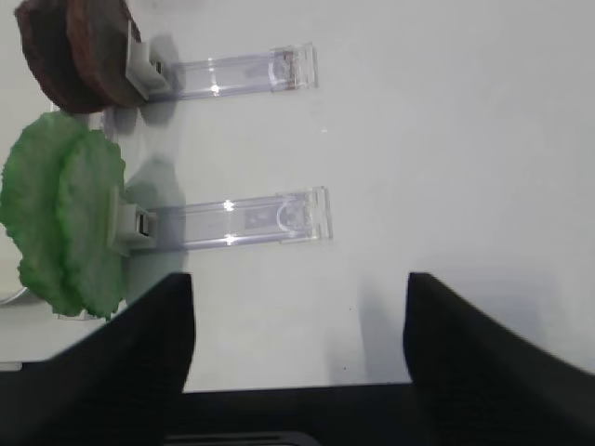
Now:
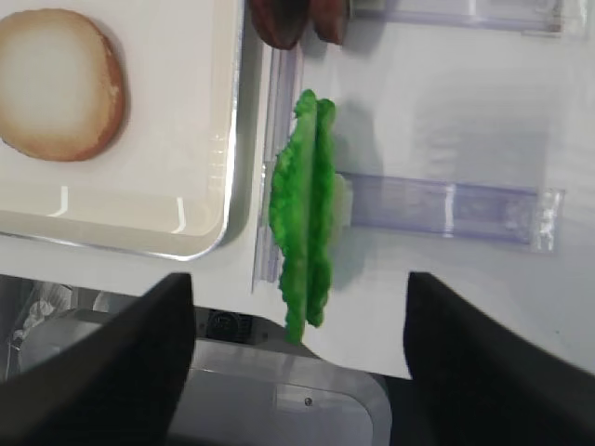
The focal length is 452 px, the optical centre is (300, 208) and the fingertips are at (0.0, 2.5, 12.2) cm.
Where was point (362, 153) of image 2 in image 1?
[167, 193]
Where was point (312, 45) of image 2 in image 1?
[124, 124]
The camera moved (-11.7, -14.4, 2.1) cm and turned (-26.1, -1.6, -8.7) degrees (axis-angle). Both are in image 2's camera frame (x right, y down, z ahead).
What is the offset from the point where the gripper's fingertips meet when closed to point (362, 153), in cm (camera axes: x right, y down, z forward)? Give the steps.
In image 1: (167, 193)
Lens distortion: small
With the camera's turn undone = (167, 193) rotated by (26.1, 1.6, 8.7) degrees = (184, -54)
Disparity in y = -54 - 153 = -207 px
Pixels from centre = -54 - 208 = -262 px
Depth = (focal length * move down - pixels from centre * move ahead) / disparity = (452 * (-14.4) - (-262) * 2.1) / (-207) = (-6508.8 - (-550.2)) / (-207) = -5958.6 / (-207) = 28.8 cm
Right of the camera = (x - centre x) * depth / focal length = (362 - 300) * 28.8 / 452 = 4.0 cm
Down from the camera = (y - centre y) * depth / focal length = (153 - 208) * 28.8 / 452 = -3.5 cm
Offset = (right, down, depth) - fingertips = (4.0, -3.5, 28.8) - (0.0, 2.5, 12.2) = (4.0, -6.0, 16.6) cm
Is that point where the fingertips would close? no
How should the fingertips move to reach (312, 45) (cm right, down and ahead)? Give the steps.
In image 1: (124, 124)
Lens distortion: small
With the camera's turn undone = (124, 124) rotated by (26.1, 1.6, 8.7) degrees = (134, -159)
Disparity in y = -159 - 45 = -204 px
Pixels from centre = -159 - 208 = -367 px
Depth = (focal length * move down - pixels from centre * move ahead) / disparity = (452 * (-14.4) - (-367) * 2.1) / (-204) = (-6508.8 - (-770.7)) / (-204) = -5738.1 / (-204) = 28.1 cm
Right of the camera = (x - centre x) * depth / focal length = (312 - 300) * 28.1 / 452 = 0.7 cm
Down from the camera = (y - centre y) * depth / focal length = (45 - 208) * 28.1 / 452 = -10.1 cm
Offset = (right, down, depth) - fingertips = (0.7, -10.1, 28.1) - (0.0, 2.5, 12.2) = (0.7, -12.6, 15.9) cm
Is that point where the fingertips would close? no
